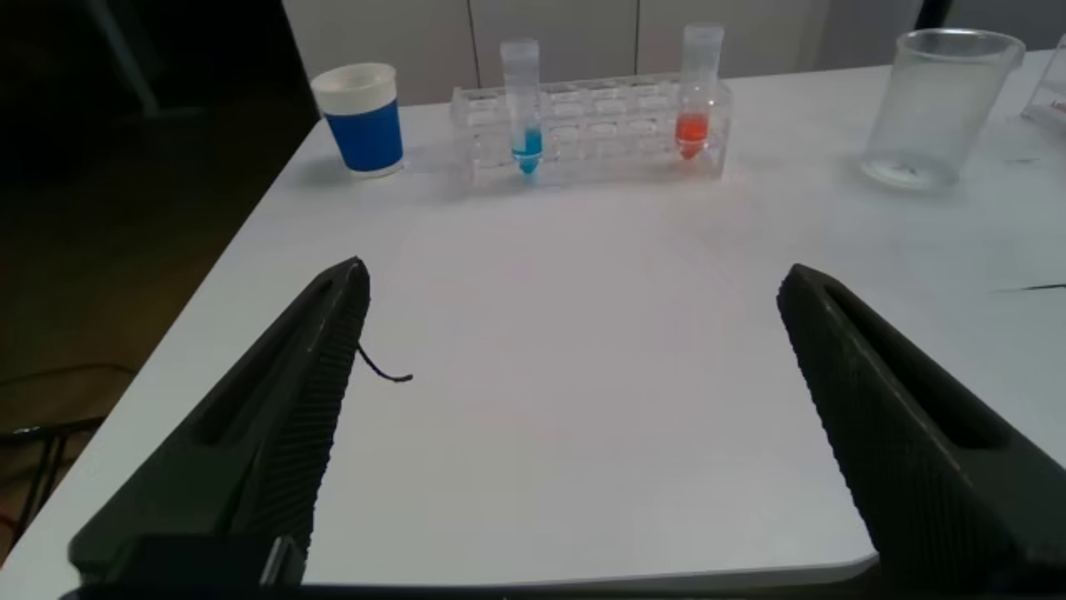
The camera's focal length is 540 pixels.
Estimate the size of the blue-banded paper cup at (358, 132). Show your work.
Real span ≈ 10.6 cm
Edge pixels: (352, 66), (362, 175)
Apparent span = √((362 - 352)² + (175 - 66)²) = 109 px
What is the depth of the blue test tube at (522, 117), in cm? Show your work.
Real span ≈ 10.7 cm
Edge pixels: (520, 40), (524, 172)
Apparent span = √((524 - 520)² + (172 - 40)²) = 132 px
Distance = focal length × real span / apparent span = 540 × 10.7 / 132 = 43.8 cm
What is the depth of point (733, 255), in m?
0.40
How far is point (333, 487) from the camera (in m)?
0.28
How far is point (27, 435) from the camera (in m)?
1.00
